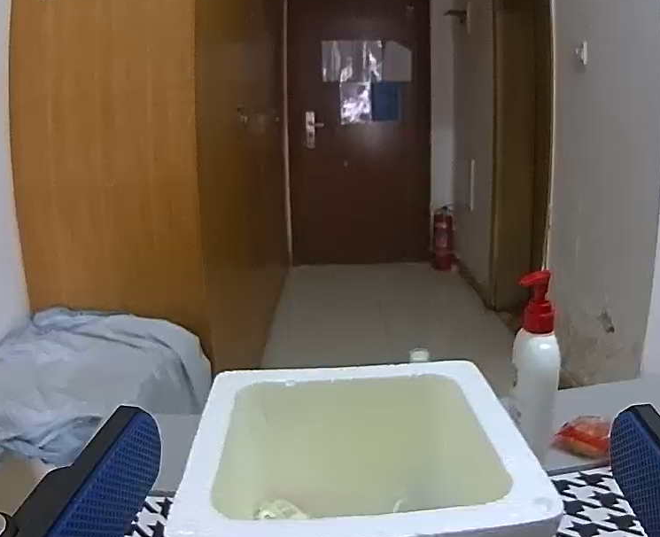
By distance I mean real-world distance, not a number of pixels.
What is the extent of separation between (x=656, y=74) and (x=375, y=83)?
268.1 centimetres

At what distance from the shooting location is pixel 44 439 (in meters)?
1.043

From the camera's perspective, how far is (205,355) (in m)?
1.551

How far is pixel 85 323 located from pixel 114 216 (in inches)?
12.35

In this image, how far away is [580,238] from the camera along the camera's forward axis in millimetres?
1866

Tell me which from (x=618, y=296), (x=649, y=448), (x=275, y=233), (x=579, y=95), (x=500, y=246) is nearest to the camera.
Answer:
(x=649, y=448)

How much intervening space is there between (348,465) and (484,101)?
9.838 ft

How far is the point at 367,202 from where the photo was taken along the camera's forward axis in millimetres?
3979

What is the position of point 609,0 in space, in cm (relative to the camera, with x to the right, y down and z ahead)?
(89.7, -87.9, 145.8)

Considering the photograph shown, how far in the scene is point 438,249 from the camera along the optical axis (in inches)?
151.80

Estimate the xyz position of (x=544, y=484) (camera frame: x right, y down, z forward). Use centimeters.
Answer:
(10.1, 10.5, 23.3)

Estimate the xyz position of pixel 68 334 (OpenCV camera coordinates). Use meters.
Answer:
(-0.737, 0.188, 1.404)

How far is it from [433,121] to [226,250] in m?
2.509

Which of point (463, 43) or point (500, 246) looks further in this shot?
point (463, 43)

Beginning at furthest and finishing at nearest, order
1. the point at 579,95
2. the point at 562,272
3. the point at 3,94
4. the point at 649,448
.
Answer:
the point at 562,272
the point at 579,95
the point at 3,94
the point at 649,448

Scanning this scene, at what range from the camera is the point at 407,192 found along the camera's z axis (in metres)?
3.963

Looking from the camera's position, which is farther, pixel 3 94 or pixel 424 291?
pixel 424 291

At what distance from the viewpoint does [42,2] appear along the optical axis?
4.193 ft

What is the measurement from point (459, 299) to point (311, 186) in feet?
4.595

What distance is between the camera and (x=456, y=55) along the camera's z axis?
3.552 m

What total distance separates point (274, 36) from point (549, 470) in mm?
3129

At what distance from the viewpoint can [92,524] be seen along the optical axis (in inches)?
3.23

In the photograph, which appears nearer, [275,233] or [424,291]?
[275,233]
